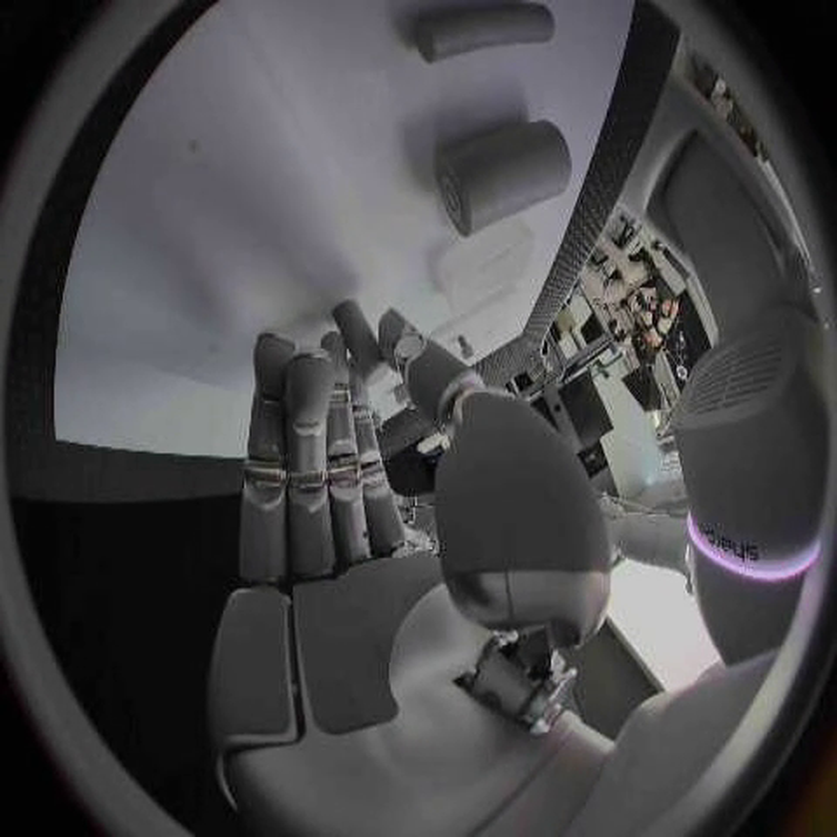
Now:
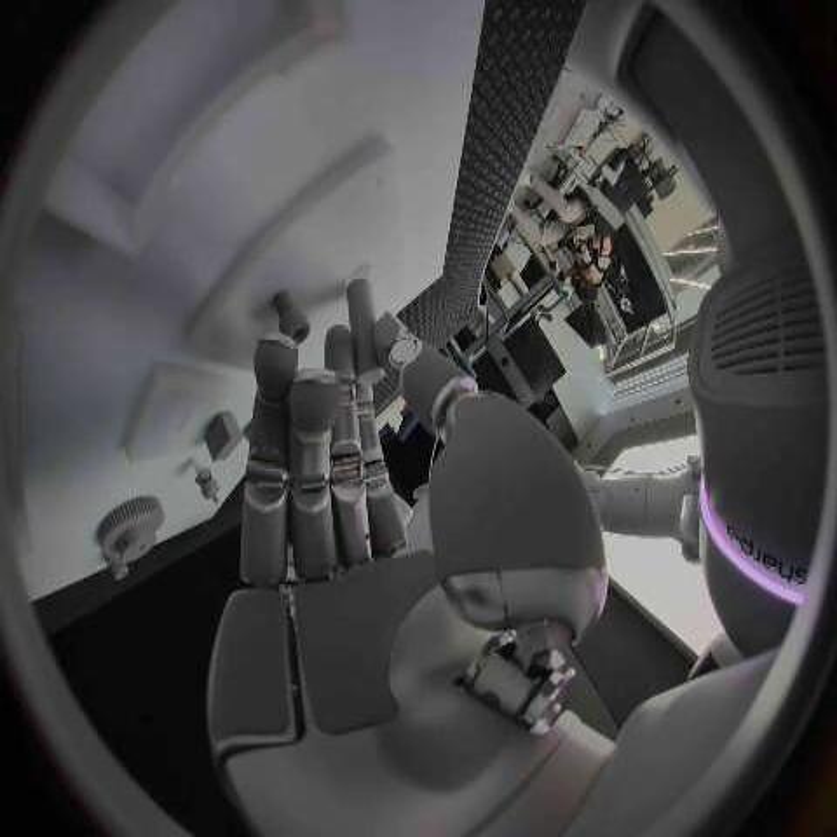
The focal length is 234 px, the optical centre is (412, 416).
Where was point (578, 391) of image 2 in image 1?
[627, 454]
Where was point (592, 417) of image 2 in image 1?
[638, 485]
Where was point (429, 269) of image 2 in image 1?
[512, 325]
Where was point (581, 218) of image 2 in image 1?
[644, 280]
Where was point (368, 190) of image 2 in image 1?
[504, 298]
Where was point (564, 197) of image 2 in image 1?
[628, 258]
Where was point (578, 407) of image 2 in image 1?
[625, 471]
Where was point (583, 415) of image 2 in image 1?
[629, 481]
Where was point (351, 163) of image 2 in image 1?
[502, 289]
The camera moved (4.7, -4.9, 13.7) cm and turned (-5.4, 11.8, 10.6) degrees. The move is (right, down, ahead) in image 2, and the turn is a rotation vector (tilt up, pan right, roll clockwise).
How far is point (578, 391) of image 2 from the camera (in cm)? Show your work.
In image 1: (627, 454)
Lens distortion: too large to triangulate
Depth ≈ 299.3 cm
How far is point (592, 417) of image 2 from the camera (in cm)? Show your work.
In image 1: (638, 485)
Lens distortion: too large to triangulate
Depth ≈ 303.5 cm
